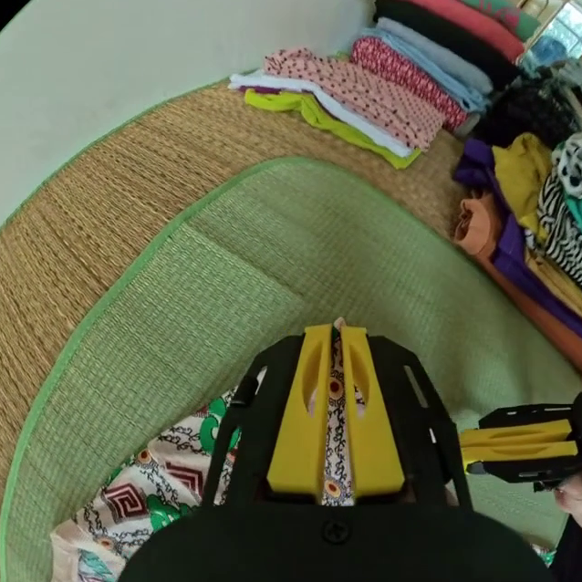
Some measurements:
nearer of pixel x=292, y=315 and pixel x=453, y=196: Pixel x=292, y=315
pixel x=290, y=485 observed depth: 5 cm
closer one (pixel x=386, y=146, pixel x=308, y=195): Pixel x=308, y=195
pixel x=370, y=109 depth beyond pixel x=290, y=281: 9 cm
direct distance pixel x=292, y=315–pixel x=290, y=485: 19 cm
